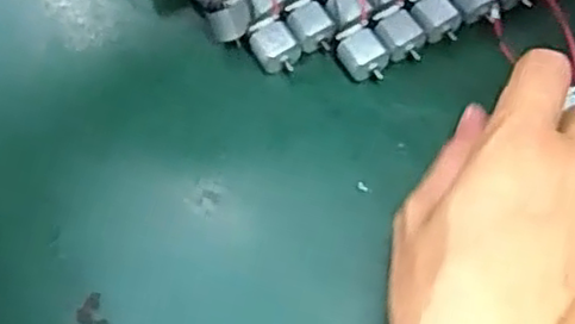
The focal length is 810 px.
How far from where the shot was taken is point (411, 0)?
0.371 m

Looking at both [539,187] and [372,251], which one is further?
[372,251]

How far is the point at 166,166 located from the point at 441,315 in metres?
0.157

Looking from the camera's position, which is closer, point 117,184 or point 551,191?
point 551,191

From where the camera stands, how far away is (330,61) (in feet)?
1.237

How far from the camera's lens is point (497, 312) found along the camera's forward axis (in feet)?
0.816

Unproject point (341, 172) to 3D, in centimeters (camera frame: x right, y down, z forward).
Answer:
(2.3, 0.4, 35.1)

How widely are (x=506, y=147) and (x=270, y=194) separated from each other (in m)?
0.115

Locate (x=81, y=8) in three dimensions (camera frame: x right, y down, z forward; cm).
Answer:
(-10.5, -7.8, 40.8)

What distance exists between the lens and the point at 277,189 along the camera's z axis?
1.156ft

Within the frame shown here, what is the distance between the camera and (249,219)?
1.140 ft

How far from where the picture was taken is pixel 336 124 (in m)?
0.364

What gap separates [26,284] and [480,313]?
18.6cm

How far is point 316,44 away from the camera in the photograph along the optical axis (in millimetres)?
374

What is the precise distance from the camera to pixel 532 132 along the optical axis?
275mm

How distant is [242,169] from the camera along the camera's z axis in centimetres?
35.9

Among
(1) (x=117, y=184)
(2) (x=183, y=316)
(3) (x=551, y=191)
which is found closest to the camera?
(3) (x=551, y=191)

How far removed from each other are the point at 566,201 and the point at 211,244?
149 millimetres

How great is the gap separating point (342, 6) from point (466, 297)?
0.167 m

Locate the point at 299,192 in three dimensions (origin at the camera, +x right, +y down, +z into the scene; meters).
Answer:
(0.005, 0.013, 0.351)

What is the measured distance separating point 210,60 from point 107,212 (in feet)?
0.290

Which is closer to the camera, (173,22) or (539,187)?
(539,187)

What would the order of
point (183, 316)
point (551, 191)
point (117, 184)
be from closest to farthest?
point (551, 191) < point (183, 316) < point (117, 184)
